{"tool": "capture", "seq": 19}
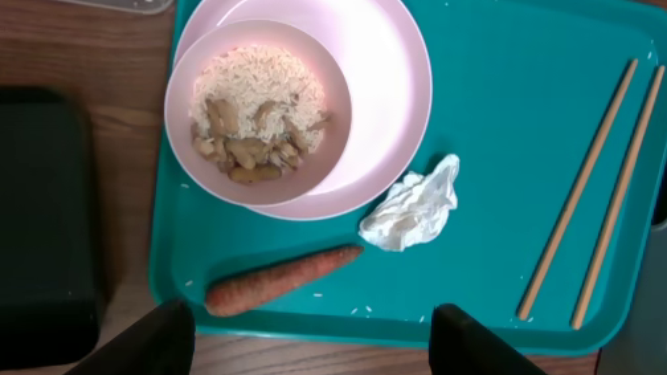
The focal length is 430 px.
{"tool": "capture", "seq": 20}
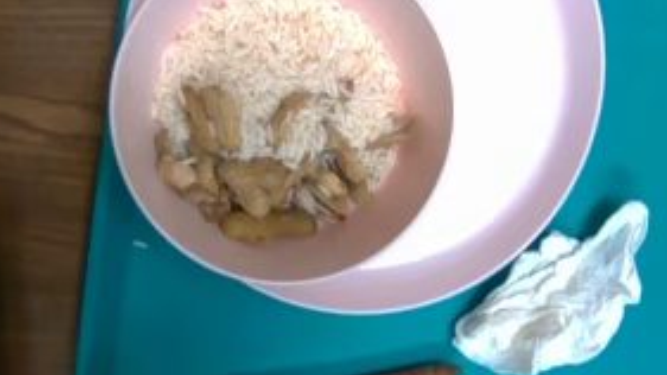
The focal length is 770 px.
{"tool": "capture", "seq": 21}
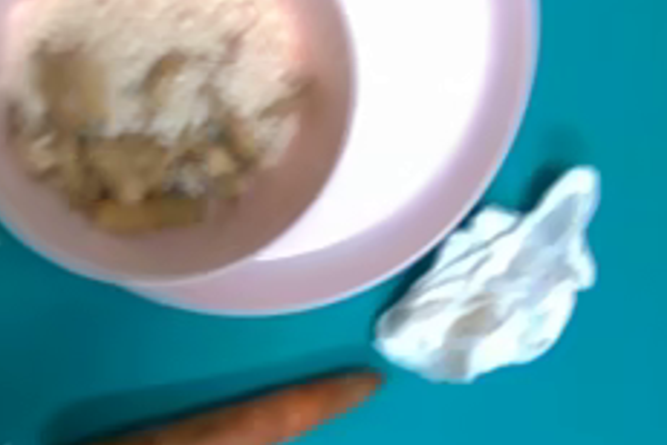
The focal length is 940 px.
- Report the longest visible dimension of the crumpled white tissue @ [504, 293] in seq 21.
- about 3.6 inches
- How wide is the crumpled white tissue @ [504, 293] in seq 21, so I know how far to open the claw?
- about 2.0 inches
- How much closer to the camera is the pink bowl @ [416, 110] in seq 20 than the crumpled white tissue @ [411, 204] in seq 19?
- 1.8 inches
